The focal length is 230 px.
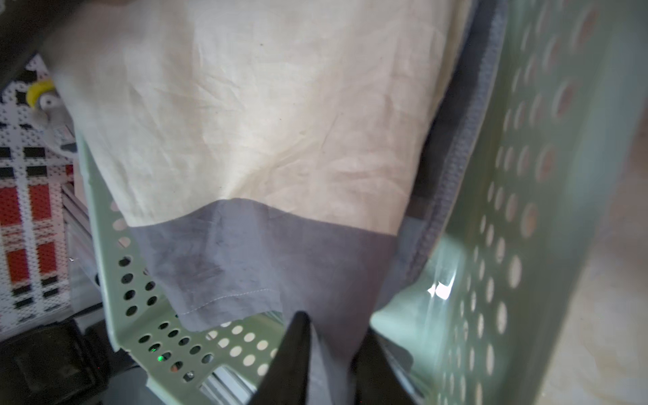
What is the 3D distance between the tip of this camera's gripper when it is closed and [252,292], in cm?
8.0

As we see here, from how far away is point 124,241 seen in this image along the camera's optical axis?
16.8 centimetres

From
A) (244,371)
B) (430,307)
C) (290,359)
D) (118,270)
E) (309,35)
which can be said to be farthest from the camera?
(244,371)

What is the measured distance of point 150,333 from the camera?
201mm

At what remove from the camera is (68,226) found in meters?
0.423

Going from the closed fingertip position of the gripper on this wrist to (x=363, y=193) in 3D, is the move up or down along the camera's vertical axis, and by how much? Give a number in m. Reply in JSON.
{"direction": "up", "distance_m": 0.053}

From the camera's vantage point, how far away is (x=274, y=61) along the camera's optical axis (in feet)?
0.357

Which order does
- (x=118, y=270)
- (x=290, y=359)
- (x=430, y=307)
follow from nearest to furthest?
(x=290, y=359) < (x=430, y=307) < (x=118, y=270)

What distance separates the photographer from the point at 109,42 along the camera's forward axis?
4.44 inches

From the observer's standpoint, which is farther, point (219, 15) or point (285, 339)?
point (219, 15)

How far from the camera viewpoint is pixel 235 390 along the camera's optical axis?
0.820ft

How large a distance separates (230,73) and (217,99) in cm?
1.4

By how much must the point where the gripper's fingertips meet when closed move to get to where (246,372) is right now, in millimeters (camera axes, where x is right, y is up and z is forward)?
(-68, -90, 104)

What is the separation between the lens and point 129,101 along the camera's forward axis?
0.394ft

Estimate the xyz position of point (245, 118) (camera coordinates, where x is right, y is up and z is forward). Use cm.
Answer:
(-4.2, 4.1, 12.1)

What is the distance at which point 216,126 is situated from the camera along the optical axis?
0.415 feet

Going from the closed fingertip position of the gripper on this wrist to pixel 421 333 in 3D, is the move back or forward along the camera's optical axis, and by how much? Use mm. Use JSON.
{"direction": "forward", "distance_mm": 57}

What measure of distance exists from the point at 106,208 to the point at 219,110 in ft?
0.343

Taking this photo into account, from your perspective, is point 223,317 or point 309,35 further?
point 223,317

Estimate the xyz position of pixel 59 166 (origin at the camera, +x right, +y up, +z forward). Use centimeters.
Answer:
(-47.2, 5.8, 40.6)

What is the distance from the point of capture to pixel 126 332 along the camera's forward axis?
19.1 centimetres

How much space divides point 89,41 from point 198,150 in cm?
6.7

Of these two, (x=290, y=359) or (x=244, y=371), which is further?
(x=244, y=371)

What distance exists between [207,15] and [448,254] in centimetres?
17.9

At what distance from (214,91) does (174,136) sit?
0.033m

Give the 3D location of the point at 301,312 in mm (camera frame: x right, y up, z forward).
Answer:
(-8, -37, 81)
